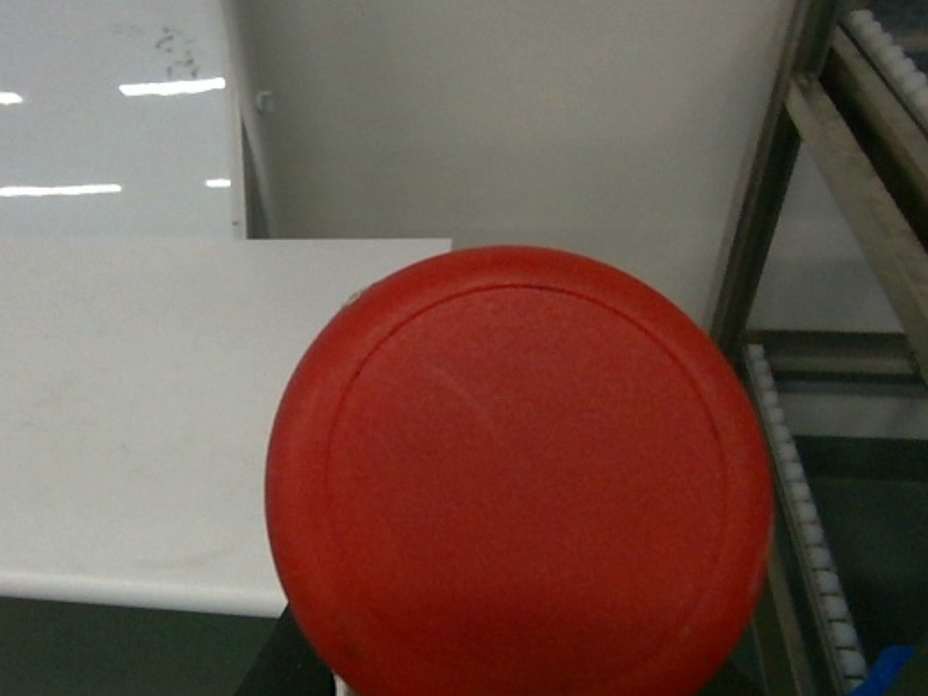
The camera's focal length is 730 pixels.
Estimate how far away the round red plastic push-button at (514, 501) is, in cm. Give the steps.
Real span: about 4.4 cm
Opposite edges: (267, 501), (770, 501)
Span in pixels = 770 - 267 = 503 px
Depth = focal length * real span / span in pixels = 730 * 4.4 / 503 = 6.4 cm
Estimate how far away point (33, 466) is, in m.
0.577
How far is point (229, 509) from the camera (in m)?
0.525
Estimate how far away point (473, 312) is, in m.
0.064
